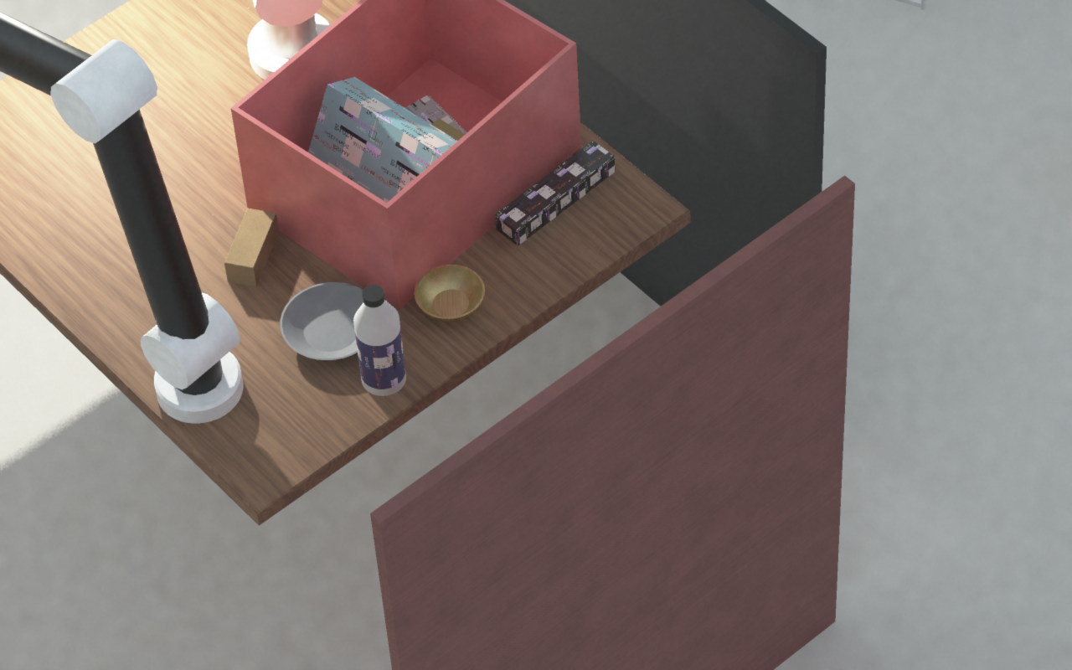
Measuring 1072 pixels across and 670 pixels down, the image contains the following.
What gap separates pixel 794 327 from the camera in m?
4.620

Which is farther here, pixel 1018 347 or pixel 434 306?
pixel 1018 347

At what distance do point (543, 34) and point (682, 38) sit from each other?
37.0cm

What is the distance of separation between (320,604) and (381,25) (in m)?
0.985

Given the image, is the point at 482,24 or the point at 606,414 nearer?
the point at 606,414

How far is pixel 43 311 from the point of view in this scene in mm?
4844

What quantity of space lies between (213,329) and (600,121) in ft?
3.655

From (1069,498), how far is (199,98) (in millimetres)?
1541

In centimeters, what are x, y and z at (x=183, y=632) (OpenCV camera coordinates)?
(-55.8, 47.2, 534.4)

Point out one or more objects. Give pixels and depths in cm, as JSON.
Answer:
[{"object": "bowl", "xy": [449, 292], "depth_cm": 480.8}, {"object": "box", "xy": [554, 193], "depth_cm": 487.5}]

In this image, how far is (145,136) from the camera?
14.324 ft

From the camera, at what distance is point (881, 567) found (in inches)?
211.17

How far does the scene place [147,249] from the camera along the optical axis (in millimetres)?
4467

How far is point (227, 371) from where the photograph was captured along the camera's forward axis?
469.6 centimetres

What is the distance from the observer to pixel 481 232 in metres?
4.872

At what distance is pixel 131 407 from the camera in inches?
221.77

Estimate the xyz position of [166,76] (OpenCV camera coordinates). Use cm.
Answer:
(-56.0, -39.1, 510.4)
